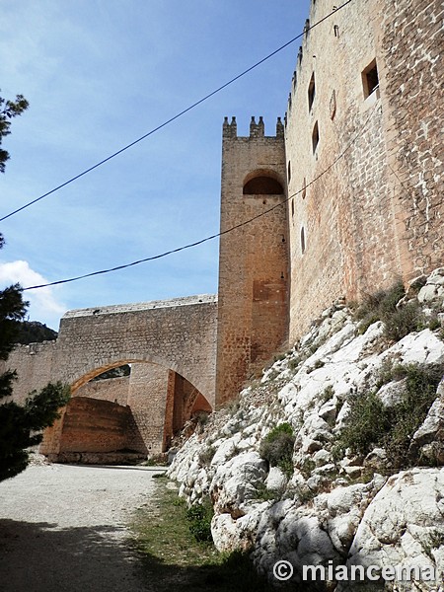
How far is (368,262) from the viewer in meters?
7.93

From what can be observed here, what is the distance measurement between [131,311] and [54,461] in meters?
7.44

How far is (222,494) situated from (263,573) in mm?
1779

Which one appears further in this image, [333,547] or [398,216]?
[398,216]

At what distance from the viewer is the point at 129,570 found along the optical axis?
4898mm

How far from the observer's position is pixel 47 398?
628 cm

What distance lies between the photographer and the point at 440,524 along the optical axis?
3.16 metres

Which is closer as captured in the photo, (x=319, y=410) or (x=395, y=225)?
(x=319, y=410)

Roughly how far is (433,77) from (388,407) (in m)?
5.35

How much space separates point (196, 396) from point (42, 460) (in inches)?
318

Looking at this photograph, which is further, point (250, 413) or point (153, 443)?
point (153, 443)

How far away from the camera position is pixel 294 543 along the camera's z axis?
4.16m

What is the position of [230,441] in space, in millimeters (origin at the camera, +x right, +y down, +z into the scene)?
(155, 2696, 7879)

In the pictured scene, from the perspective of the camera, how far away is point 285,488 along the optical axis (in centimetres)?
512

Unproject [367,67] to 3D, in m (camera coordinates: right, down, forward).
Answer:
(2.89, -4.54, 8.45)

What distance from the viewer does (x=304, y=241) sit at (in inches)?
516

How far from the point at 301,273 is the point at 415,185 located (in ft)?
21.9

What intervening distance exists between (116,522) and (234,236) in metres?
11.3

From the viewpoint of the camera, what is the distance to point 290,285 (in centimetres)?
1528

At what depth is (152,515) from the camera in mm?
7730

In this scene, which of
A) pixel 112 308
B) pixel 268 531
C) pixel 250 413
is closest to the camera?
pixel 268 531

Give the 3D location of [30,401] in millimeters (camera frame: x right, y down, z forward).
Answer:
(-2813, 1541, 6234)

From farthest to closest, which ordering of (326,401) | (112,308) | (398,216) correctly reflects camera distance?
(112,308), (398,216), (326,401)
